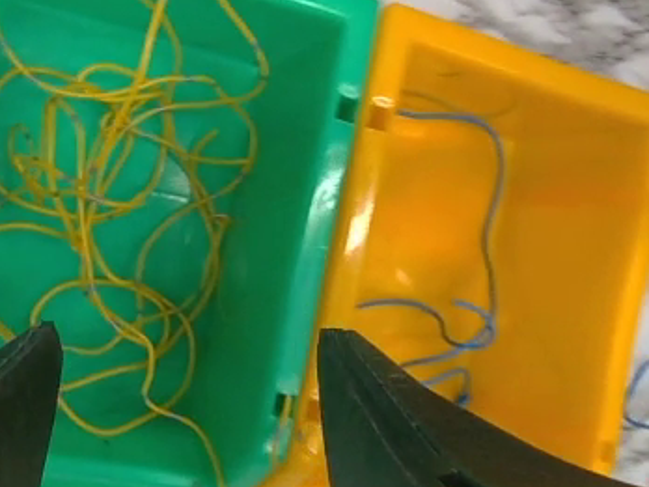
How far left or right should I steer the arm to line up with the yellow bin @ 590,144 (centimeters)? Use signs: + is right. +14.2
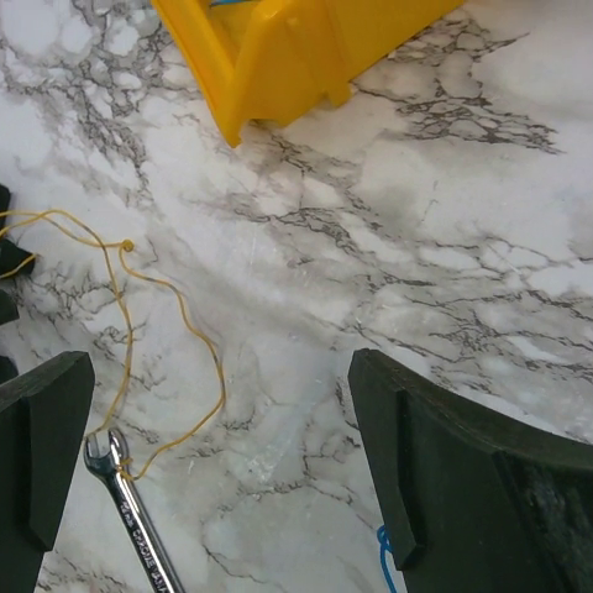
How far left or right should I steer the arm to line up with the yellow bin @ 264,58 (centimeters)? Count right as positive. +1.7
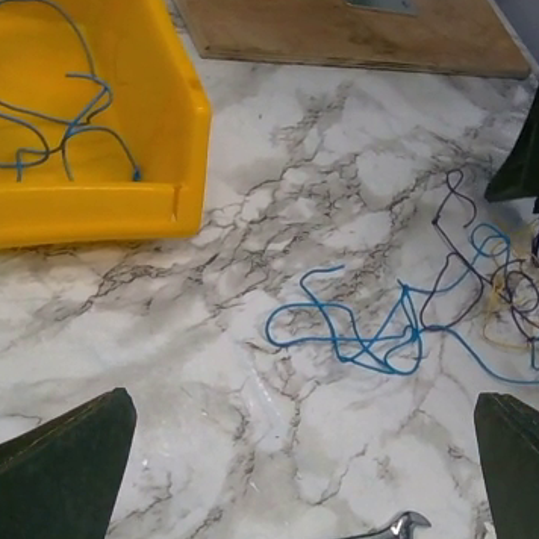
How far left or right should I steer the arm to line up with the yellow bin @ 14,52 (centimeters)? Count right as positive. -17.7
